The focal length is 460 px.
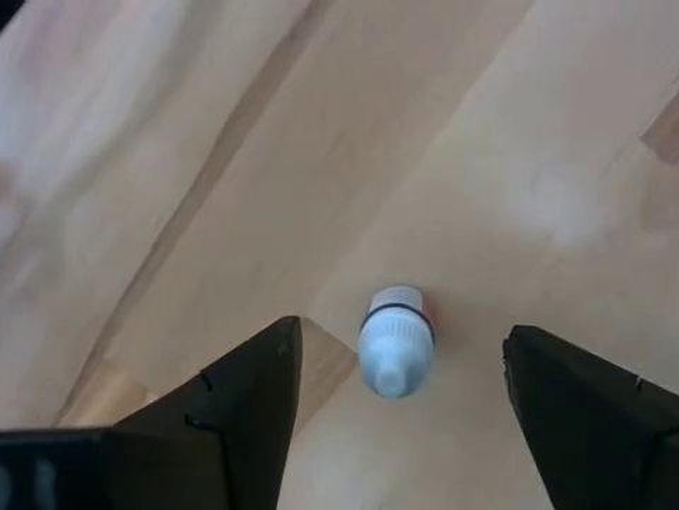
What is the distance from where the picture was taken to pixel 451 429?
13.6 centimetres

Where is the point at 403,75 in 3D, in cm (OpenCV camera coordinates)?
(1.7, -4.8, 12.2)

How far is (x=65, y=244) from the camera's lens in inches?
5.76

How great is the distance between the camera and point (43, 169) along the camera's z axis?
0.470ft

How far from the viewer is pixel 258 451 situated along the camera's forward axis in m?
0.074

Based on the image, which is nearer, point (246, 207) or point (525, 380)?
point (525, 380)

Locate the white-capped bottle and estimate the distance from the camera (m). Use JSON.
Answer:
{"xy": [395, 340], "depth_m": 0.100}

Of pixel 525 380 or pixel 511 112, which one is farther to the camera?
pixel 511 112

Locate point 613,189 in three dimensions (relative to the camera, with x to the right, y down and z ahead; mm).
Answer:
(74, -18, 118)

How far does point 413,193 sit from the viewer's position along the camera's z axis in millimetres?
127

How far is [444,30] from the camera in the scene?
0.119 meters

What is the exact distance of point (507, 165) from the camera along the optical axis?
0.122 metres

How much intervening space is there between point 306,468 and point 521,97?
127 mm

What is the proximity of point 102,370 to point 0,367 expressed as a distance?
37 mm

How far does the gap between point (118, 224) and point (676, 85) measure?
16.0 centimetres

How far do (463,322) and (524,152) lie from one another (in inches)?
1.97

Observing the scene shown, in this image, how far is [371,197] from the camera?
12.9 cm

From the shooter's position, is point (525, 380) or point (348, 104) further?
point (348, 104)
